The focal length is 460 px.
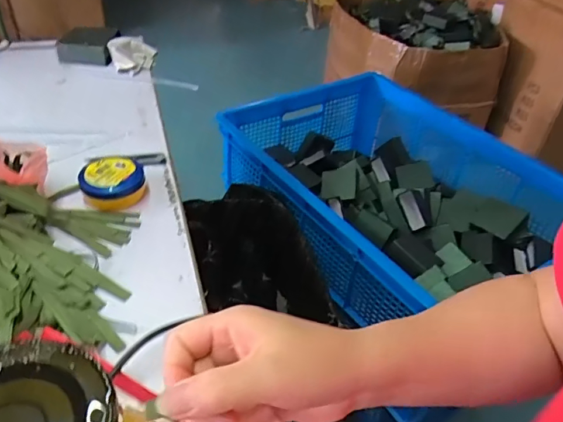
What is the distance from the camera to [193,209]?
1.021m

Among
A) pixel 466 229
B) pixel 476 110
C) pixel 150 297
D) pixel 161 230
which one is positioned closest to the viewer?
pixel 150 297

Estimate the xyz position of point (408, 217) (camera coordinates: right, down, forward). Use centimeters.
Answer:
(29.2, 1.4, 108.1)

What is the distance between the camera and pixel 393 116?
57.29 inches

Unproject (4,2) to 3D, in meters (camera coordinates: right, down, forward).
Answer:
(-1.376, -1.038, 2.251)

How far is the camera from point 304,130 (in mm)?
1355

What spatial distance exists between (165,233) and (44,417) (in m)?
0.254

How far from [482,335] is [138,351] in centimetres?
26.3

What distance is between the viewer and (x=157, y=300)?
0.431m

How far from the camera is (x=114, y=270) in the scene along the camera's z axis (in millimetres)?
458

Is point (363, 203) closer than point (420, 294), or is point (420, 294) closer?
point (420, 294)

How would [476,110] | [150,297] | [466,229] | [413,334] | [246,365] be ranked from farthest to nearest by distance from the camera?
1. [476,110]
2. [466,229]
3. [150,297]
4. [413,334]
5. [246,365]

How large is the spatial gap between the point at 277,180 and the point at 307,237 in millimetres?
141

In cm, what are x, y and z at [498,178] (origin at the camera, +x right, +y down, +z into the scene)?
(53.1, -7.9, 115.2)

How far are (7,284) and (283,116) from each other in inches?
38.19

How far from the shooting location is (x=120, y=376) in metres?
0.356

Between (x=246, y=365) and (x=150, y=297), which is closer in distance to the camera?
(x=246, y=365)

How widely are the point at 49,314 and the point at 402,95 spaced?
124.1 centimetres

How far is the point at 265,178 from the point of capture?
1.054 meters

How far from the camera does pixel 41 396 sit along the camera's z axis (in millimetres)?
278

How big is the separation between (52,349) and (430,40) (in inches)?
70.96

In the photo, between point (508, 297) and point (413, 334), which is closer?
point (413, 334)

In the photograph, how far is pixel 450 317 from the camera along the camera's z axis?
338 millimetres
